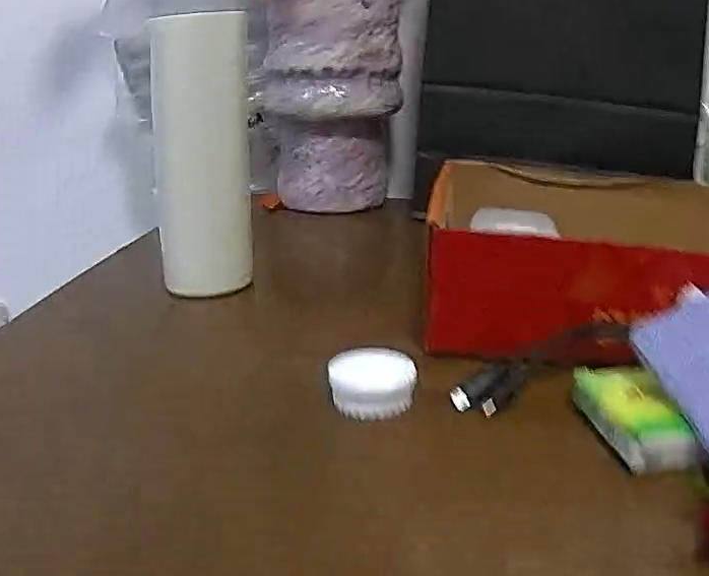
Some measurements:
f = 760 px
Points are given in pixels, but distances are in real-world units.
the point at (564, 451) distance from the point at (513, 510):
5.1 centimeters
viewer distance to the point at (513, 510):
27.1 centimeters
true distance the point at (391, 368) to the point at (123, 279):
27.6 centimeters
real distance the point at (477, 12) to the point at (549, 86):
9.1 centimeters
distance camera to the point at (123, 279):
54.8 centimeters
